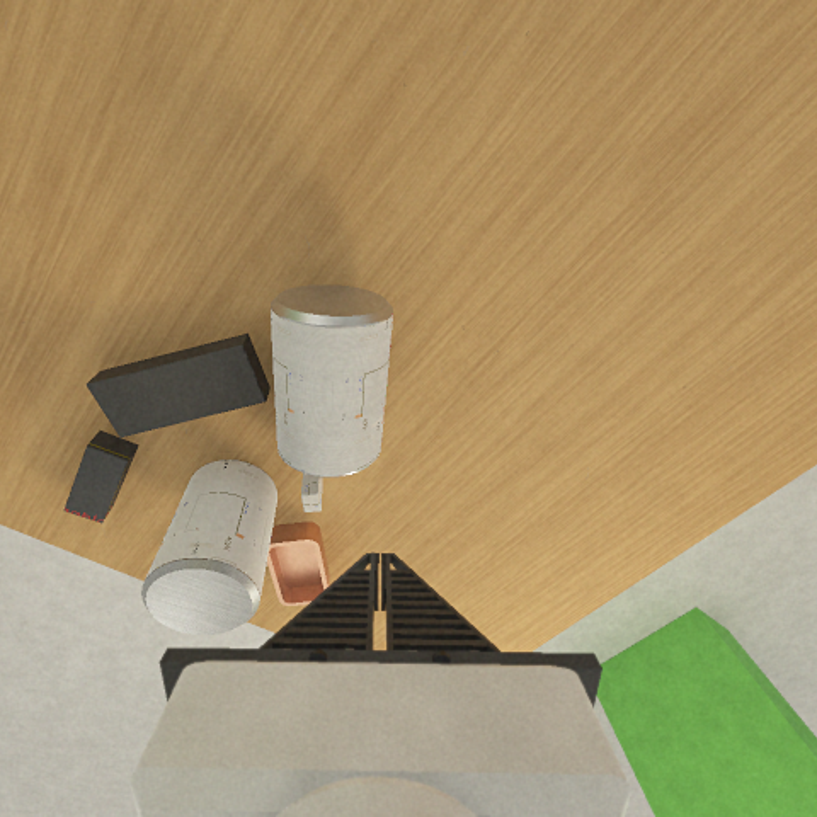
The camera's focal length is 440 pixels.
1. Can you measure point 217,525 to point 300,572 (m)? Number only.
0.16
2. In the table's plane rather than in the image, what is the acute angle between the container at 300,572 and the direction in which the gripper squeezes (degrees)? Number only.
85
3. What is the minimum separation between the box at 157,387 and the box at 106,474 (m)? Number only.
0.02
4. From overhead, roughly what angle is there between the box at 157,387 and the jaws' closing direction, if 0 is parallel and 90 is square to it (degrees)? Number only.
13
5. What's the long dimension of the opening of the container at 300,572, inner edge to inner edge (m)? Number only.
0.08
